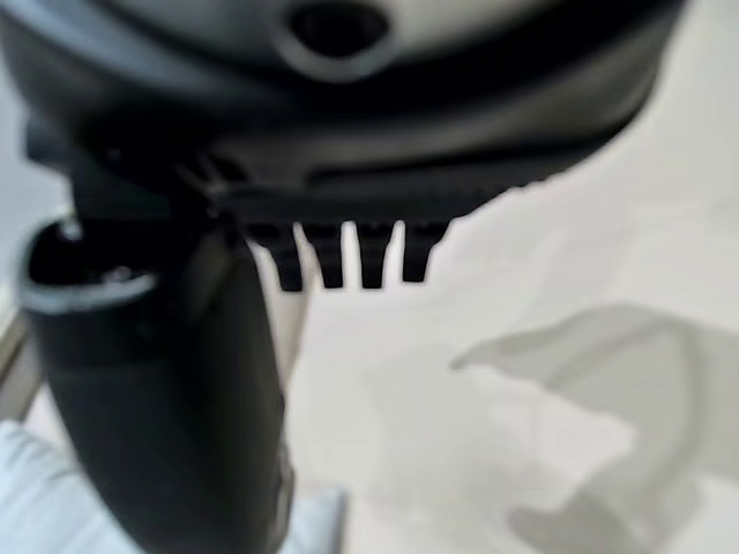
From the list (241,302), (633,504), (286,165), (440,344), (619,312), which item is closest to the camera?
(286,165)

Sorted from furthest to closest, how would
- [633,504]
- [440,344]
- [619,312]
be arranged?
[440,344] > [619,312] > [633,504]

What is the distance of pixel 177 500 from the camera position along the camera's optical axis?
0.09 meters

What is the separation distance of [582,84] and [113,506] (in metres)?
0.13

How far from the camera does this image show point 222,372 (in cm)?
7.8

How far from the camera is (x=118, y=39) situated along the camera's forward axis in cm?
4.0

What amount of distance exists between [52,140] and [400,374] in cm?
34.9

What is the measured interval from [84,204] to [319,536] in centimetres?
37.4

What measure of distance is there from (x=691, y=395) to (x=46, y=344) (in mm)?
263

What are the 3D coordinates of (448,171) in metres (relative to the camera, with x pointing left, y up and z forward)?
(-0.014, 0.020, 0.060)

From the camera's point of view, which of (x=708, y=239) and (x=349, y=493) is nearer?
(x=708, y=239)

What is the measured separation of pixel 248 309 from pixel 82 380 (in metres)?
0.03

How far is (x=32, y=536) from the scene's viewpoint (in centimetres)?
29.8

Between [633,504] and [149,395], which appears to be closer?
[149,395]

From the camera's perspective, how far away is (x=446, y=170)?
60 millimetres

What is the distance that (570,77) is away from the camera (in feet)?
0.16

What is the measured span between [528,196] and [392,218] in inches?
11.63

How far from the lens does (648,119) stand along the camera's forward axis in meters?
0.26

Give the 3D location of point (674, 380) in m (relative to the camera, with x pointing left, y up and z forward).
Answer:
(-0.169, -0.051, 0.192)

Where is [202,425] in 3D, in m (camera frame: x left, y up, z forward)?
(0.037, -0.031, 0.078)

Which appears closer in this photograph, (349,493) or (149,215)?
(149,215)

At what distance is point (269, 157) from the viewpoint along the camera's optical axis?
0.05 metres

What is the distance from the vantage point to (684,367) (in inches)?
7.54
